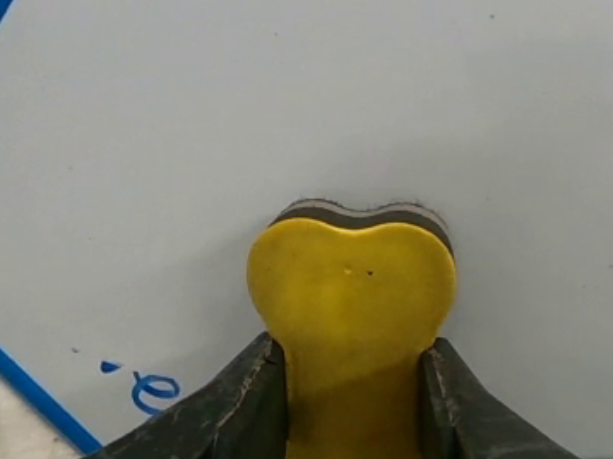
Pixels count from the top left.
For this image, determine the depth of the surface at 281,98. Answer in inches. Leave out the unit.
Answer:
6
what is distance of the surface at 228,59 to the camera
Answer in inches. Leave out the unit.
Answer:
6
How far is the surface at 134,89 away from the surface at 581,235 in inches? Leave out the unit.
Answer:
4
